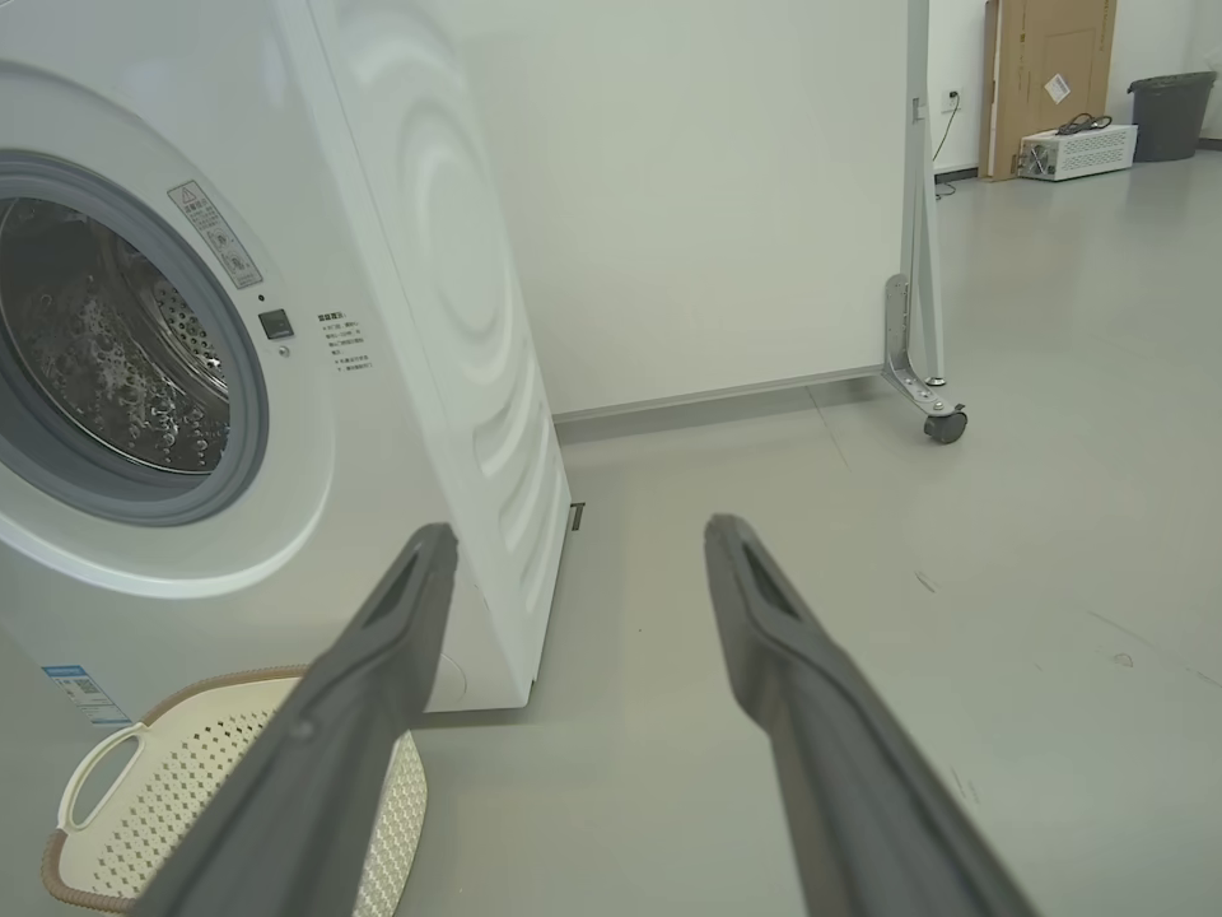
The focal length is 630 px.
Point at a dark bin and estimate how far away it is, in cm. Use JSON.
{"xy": [1170, 94], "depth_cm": 224.0}
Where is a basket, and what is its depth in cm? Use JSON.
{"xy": [152, 778], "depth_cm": 57.5}
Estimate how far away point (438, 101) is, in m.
0.592
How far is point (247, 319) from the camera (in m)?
0.473
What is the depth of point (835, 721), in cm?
7.1
